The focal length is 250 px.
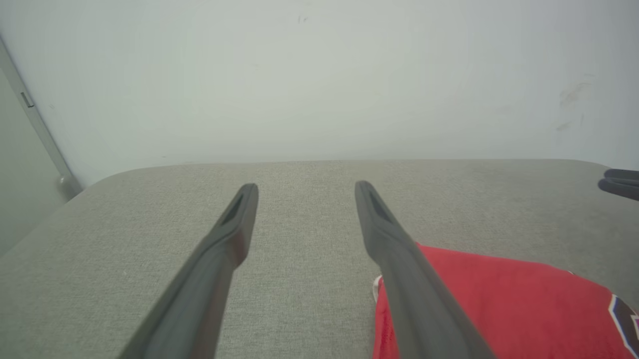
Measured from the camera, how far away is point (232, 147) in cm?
66.3

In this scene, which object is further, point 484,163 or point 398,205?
point 484,163

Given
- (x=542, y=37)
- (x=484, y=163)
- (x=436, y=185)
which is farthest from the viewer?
(x=542, y=37)

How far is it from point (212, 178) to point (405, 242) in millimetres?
415

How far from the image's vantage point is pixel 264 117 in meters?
0.62

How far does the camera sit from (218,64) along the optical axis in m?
0.56

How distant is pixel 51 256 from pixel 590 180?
2.766 ft

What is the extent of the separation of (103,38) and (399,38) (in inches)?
26.11

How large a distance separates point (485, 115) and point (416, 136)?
19.4 cm

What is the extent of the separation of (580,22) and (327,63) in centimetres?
63.0

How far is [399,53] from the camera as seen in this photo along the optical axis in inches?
22.28

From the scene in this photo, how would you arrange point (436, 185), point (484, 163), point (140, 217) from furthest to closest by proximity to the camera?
1. point (484, 163)
2. point (436, 185)
3. point (140, 217)

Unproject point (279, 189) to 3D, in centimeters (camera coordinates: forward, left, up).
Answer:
(39.2, 6.1, -3.1)

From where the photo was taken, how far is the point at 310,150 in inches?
26.56

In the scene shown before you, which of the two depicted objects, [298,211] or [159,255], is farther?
[298,211]

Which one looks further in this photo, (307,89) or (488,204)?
(307,89)

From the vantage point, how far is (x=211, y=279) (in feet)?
0.21

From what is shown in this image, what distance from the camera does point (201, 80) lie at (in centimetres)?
57.7

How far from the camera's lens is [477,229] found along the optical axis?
308mm

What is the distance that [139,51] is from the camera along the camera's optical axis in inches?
21.33

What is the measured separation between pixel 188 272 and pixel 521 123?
87.4 centimetres

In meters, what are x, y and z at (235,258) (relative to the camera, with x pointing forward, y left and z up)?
(0.078, 0.026, -0.028)

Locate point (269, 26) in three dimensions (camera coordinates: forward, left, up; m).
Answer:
(0.528, 0.105, 0.310)
